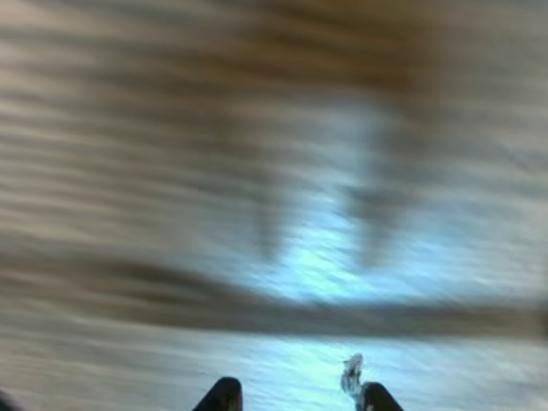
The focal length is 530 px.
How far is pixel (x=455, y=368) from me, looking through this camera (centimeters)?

12.0 cm

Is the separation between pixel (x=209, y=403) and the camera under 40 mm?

No

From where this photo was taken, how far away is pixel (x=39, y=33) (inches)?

3.7 in

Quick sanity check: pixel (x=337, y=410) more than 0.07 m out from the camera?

Yes

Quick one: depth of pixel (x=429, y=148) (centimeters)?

9.4 cm

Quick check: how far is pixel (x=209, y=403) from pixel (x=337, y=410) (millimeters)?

61 mm

